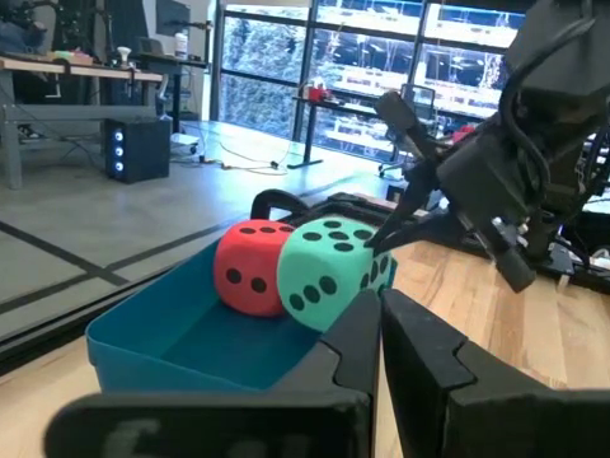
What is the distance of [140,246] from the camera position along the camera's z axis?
2472mm

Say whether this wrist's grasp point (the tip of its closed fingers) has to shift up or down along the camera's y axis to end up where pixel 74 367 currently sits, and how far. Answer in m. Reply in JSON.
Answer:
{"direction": "down", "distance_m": 0.088}

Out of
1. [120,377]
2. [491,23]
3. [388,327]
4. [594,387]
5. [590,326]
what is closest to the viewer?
[388,327]

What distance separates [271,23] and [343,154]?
1.669 metres

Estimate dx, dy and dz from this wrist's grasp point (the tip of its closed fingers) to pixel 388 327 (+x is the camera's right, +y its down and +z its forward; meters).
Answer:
(-0.003, 0.001, -0.020)

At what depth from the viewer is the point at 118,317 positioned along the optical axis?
1.008ft

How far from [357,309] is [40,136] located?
4133 millimetres

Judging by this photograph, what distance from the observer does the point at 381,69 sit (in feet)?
14.201

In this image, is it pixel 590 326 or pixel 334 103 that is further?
pixel 334 103

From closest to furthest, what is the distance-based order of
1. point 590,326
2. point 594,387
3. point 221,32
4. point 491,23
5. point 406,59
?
1. point 594,387
2. point 590,326
3. point 491,23
4. point 406,59
5. point 221,32

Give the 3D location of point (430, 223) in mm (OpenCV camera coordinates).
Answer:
(99, -5, 318)

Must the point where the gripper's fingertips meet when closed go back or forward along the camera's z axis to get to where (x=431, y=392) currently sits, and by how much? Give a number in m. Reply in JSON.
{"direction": "back", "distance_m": 0.043}

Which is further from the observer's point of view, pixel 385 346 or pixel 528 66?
pixel 528 66

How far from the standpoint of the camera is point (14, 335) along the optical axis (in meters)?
0.339

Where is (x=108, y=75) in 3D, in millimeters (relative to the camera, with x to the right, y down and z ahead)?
(-1482, -1165, 3284)

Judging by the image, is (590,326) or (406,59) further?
(406,59)

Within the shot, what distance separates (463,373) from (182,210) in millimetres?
3199

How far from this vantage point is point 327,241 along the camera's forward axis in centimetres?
36.2

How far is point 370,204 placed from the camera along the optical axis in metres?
0.817

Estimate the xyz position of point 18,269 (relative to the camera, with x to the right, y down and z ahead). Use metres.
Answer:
(-1.357, 0.192, 2.087)

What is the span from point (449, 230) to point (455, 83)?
4.245 metres

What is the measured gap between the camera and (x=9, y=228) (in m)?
2.487

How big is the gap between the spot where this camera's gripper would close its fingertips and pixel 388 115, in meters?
0.226

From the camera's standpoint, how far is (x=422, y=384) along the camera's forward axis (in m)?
0.069

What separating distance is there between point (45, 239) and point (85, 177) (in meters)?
1.223

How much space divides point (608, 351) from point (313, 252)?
37.6 centimetres

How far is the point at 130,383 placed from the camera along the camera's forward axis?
0.268 m
